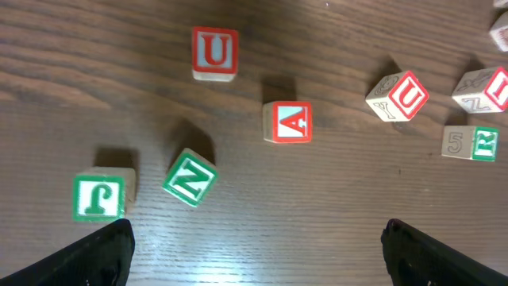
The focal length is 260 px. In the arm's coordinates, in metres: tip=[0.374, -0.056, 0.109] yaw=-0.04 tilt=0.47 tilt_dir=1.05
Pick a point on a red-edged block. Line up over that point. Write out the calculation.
Red-edged block: at (286, 114)
Where the gripper would land: (220, 178)
Gap right in the image ≈ 0.044 m
Gap up in the image ≈ 0.051 m
Image right, in the arm's axes = (cos(yaw), sin(yaw)) = (cos(-0.04), sin(-0.04)) = (0.999, -0.040)
Image up, in the arm's axes = (-sin(yaw), cos(yaw)) = (0.040, 0.999)
Move = gap right × image right + gap up × image up = 0.044 × (0.999, -0.040) + 0.051 × (0.040, 0.999) = (0.046, 0.049) m
Target = tip + move = (0.374, -0.056) + (0.046, 0.049) = (0.420, -0.007) m
Length of the move = √(0.046² + 0.049²) = 0.067 m
Lined up to begin with (within 0.02 m)? 0.067 ≥ 0.02, so no
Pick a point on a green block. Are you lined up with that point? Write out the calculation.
Green block: at (105, 185)
Where the gripper would land: (220, 178)
Gap right in the image ≈ -0.077 m
Gap up in the image ≈ 0.003 m
Image right, in the arm's axes = (cos(yaw), sin(yaw)) = (cos(-0.04), sin(-0.04)) = (0.999, -0.040)
Image up, in the arm's axes = (-sin(yaw), cos(yaw)) = (0.040, 0.999)
Move = gap right × image right + gap up × image up = -0.077 × (0.999, -0.040) + 0.003 × (0.040, 0.999) = (-0.077, 0.006) m
Target = tip + move = (0.374, -0.056) + (-0.077, 0.006) = (0.297, -0.050) m
Length of the move = √((-0.077)² + 0.006²) = 0.077 m
Lined up (within 0.02 m)? 0.077 ≥ 0.02, so no
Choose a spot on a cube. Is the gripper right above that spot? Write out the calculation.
Cube: at (470, 141)
Where the gripper would land: (220, 178)
Gap right in the image ≈ 0.218 m
Gap up in the image ≈ 0.032 m
Image right, in the arm's axes = (cos(yaw), sin(yaw)) = (cos(-0.04), sin(-0.04)) = (0.999, -0.040)
Image up, in the arm's axes = (-sin(yaw), cos(yaw)) = (0.040, 0.999)
Move = gap right × image right + gap up × image up = 0.218 × (0.999, -0.040) + 0.032 × (0.040, 0.999) = (0.219, 0.023) m
Target = tip + move = (0.374, -0.056) + (0.219, 0.023) = (0.593, -0.033) m
Length of the move = √(0.219² + 0.023²) = 0.220 m
Lined up (within 0.02 m)? 0.220 ≥ 0.02, so no
